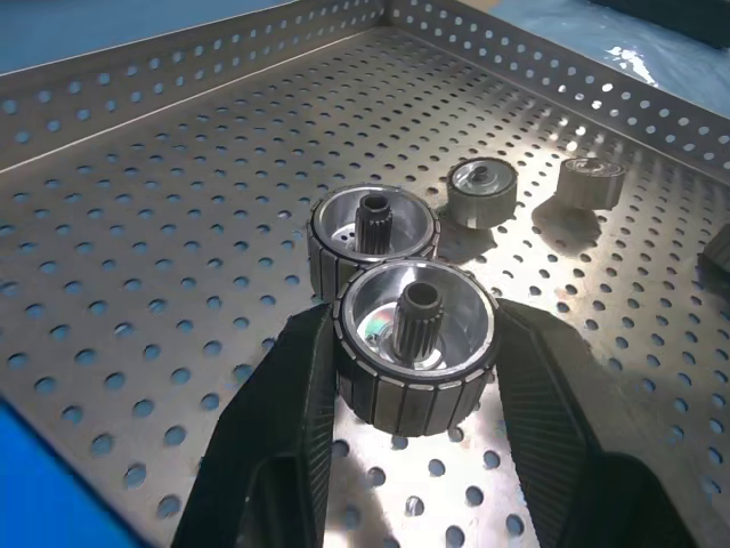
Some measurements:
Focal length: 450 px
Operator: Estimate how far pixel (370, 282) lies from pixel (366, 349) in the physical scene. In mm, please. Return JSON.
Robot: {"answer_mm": 20}
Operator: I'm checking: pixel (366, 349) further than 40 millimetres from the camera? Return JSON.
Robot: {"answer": true}
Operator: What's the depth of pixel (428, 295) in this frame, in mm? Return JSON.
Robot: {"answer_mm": 97}
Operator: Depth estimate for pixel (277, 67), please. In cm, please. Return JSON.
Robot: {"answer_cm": 30.9}
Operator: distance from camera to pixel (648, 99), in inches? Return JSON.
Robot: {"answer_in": 12.9}
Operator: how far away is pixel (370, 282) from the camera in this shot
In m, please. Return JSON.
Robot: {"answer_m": 0.108}
